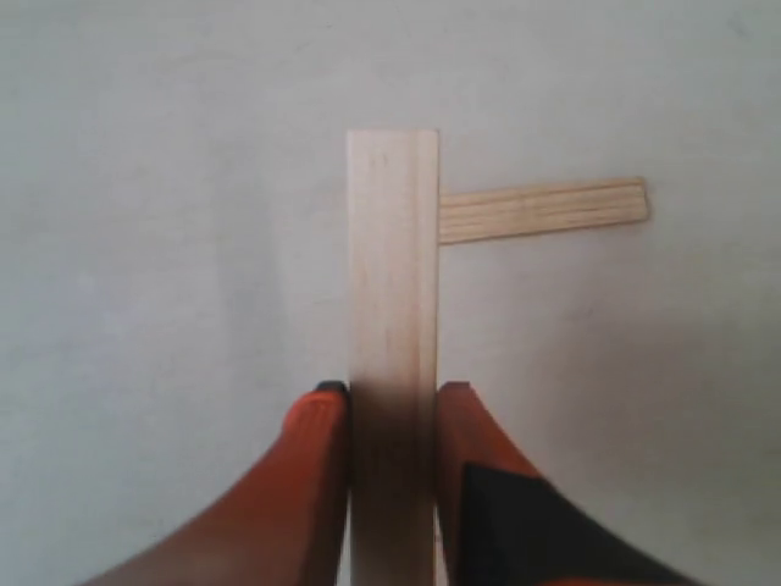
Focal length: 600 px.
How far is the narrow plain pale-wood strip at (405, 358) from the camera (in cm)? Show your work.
Real size ~ 1.5 cm
Edges: (350, 358), (436, 358)
Size in pixels = 436 - 350 = 86 px
Distance = focal length * real size / size in pixels = 600 * 1.5 / 86 = 10.5 cm
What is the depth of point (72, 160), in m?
0.205
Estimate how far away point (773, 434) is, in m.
0.231
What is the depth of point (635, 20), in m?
0.253
